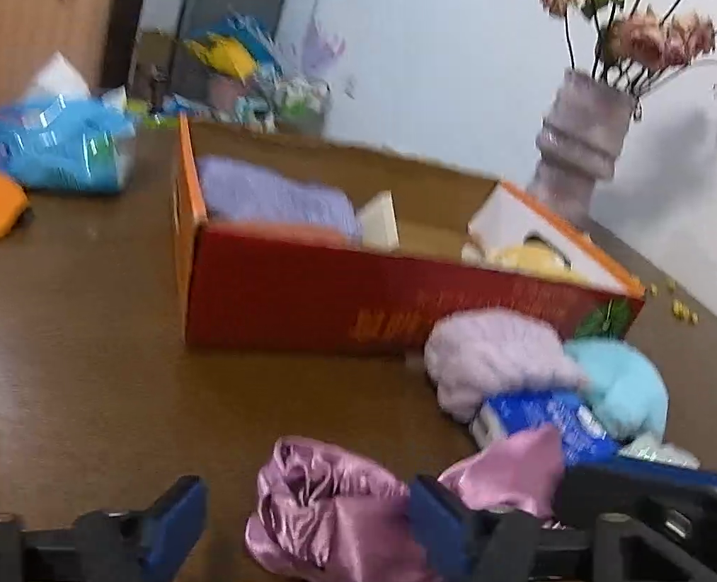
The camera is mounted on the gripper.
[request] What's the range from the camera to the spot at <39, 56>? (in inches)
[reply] 16.0 inches
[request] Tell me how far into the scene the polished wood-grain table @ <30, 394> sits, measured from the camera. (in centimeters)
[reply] 19.7 centimeters
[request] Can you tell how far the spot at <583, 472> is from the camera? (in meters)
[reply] 0.178 meters
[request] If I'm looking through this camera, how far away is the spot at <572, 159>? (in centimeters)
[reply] 73.9 centimeters
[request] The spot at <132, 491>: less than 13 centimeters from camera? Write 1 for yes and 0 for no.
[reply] 0
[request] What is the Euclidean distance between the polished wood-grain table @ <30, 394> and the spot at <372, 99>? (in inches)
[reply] 71.2 inches
